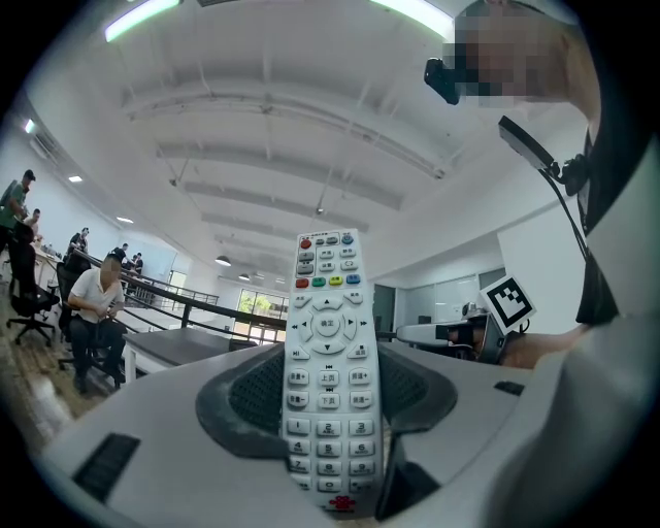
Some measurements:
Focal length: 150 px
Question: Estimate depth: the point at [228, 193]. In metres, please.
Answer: 4.02 m

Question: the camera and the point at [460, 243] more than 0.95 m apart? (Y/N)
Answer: Y

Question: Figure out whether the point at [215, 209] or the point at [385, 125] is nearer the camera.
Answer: the point at [385, 125]

